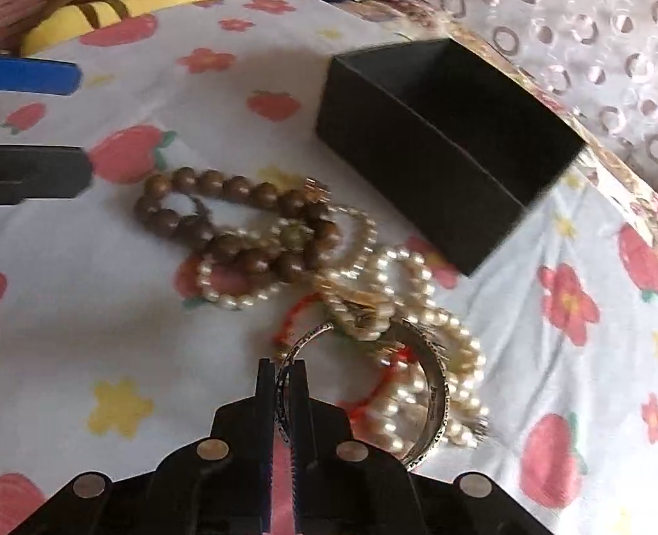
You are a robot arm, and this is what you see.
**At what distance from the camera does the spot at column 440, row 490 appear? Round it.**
It's roughly 7 cm from the lens.

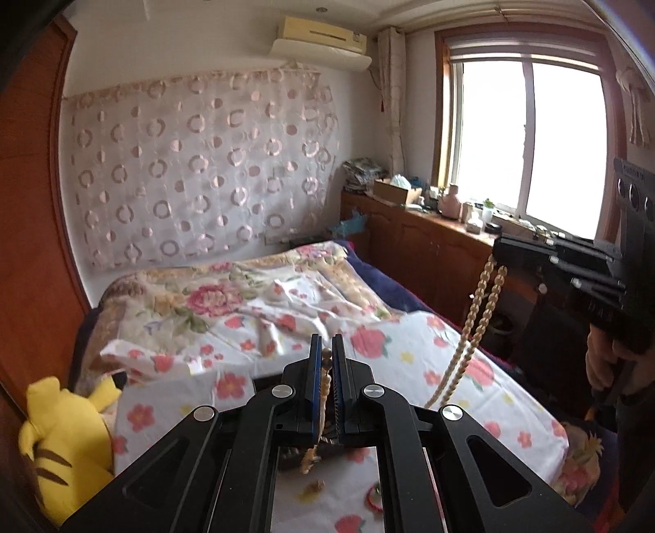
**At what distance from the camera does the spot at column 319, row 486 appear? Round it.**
It's roughly 23 cm from the lens.

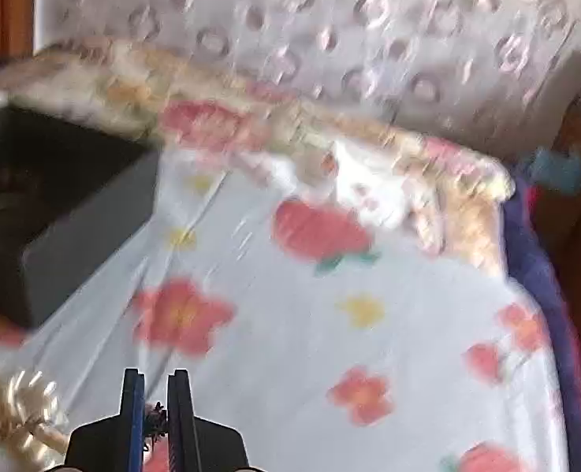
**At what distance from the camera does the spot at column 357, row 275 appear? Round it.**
It's roughly 33 cm from the lens.

